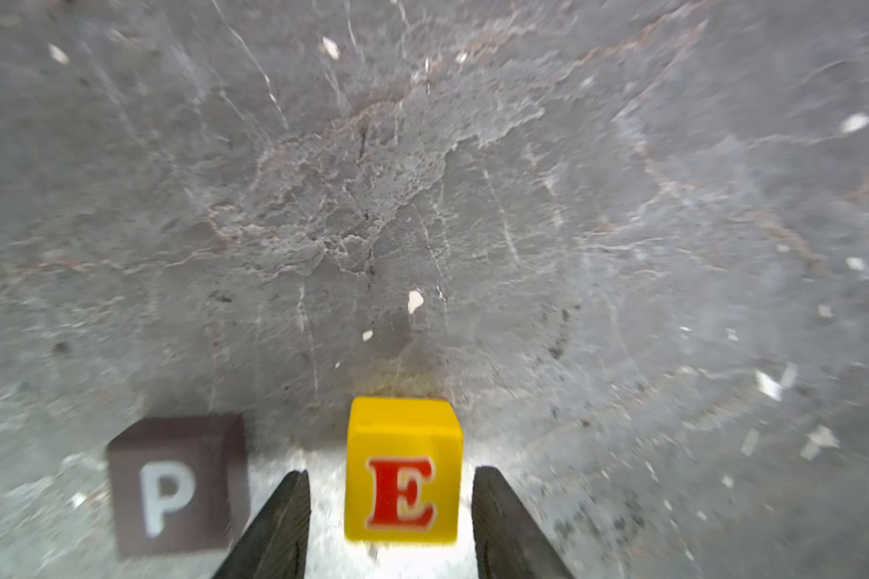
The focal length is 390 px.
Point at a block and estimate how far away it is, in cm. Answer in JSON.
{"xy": [406, 433], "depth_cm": 9.7}
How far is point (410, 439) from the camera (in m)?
0.097
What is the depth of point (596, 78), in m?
0.113
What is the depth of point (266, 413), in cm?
11.8
